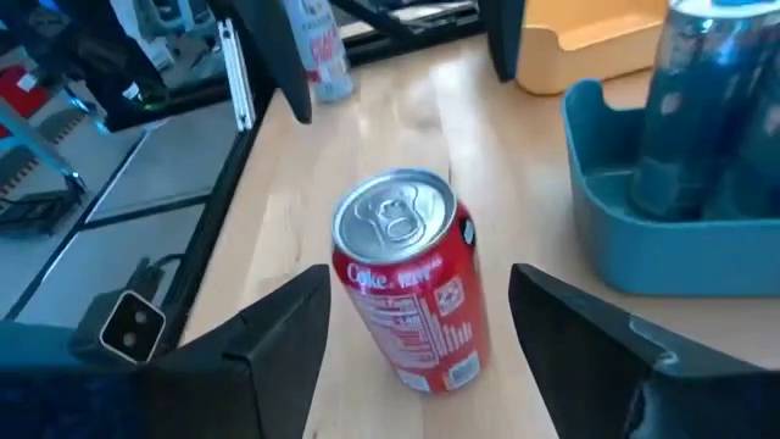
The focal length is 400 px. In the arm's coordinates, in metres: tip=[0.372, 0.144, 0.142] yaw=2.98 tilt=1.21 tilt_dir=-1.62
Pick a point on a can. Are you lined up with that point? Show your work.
Can: at (408, 287)
Going straight down, the gripper lands: below the picture
Error right in the picture ~ -0.014 m
Error up in the picture ~ 0.027 m
Picture right, in the arm's axes = (cos(yaw), sin(yaw)) = (cos(2.98), sin(2.98)) = (-0.987, 0.161)
Picture up, in the arm's axes = (-sin(yaw), cos(yaw)) = (-0.161, -0.987)
Move = error right * picture right + error up * picture up = -0.014 * (-0.987, 0.161) + 0.027 * (-0.161, -0.987) = (0.009, -0.029) m
Target = tip + move = (0.372, 0.144) + (0.009, -0.029) = (0.381, 0.115) m
Length of the move = sqrt(0.009**2 + (-0.029)**2) = 0.030 m
Lined up (within 0.02 m)? 0.030 >= 0.02, so no
